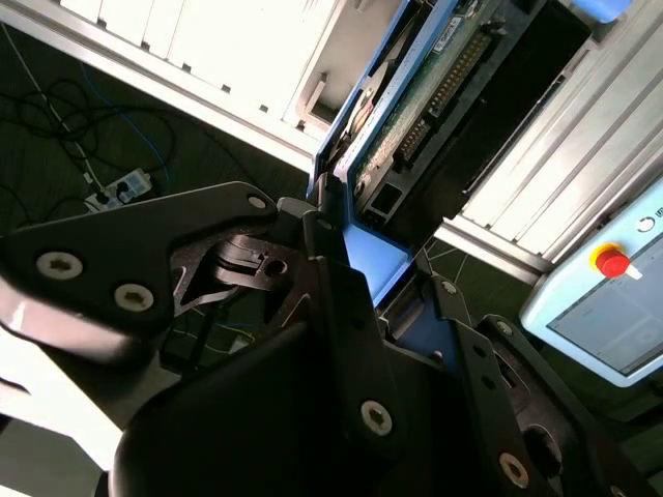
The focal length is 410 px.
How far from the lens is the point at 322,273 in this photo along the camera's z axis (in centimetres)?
9.2

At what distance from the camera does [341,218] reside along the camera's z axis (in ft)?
0.426

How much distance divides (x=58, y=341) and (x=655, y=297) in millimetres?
594

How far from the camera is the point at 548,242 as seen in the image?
47.9cm

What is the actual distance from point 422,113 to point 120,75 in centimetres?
36.7

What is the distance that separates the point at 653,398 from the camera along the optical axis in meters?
1.826

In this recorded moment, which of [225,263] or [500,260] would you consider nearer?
[225,263]

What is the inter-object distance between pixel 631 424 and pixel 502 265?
200.4cm

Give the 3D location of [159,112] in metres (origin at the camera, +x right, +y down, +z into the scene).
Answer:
(-0.507, -0.398, 1.208)

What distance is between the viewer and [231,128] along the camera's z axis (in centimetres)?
40.8

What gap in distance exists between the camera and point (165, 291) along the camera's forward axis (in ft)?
0.234

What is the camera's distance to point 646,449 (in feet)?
6.355

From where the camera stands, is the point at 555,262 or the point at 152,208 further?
the point at 555,262

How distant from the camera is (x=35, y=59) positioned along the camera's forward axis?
44.75 inches

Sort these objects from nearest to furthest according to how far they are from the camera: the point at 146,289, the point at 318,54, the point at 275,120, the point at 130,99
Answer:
the point at 146,289
the point at 318,54
the point at 275,120
the point at 130,99

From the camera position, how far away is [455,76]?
0.113m

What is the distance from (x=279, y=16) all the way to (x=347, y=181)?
0.929ft

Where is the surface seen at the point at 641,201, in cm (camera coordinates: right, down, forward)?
(32.1, -4.6, 41.7)

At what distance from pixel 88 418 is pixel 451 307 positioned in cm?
9.0

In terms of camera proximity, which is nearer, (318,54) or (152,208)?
(152,208)

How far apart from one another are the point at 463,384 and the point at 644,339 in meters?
0.566

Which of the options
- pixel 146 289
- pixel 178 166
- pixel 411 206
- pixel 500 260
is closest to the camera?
pixel 146 289

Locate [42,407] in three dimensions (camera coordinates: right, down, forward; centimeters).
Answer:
(-4.9, 2.8, 7.0)
